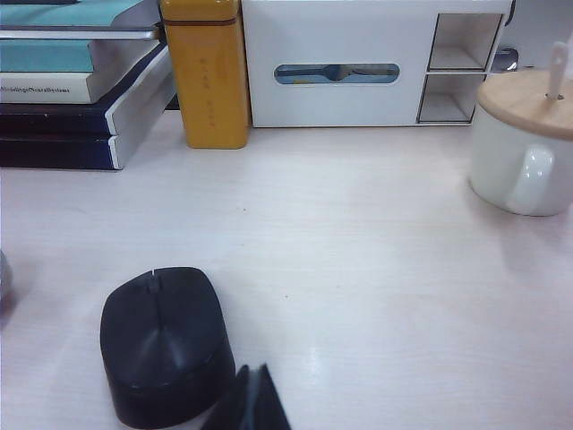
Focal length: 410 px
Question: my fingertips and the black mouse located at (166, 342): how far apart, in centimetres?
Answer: Estimated at 11.8 cm.

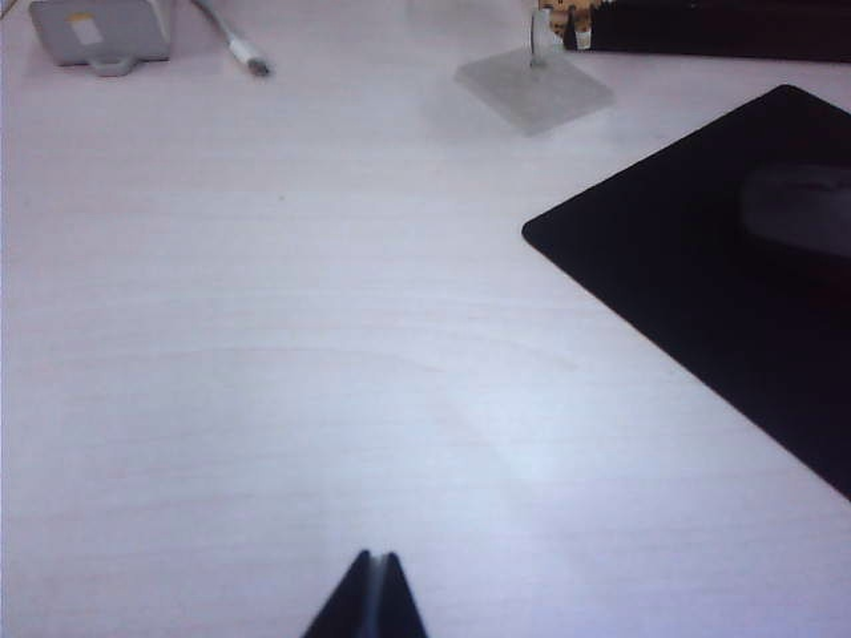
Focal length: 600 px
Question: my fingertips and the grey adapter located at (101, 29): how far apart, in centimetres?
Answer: Estimated at 30.6 cm.

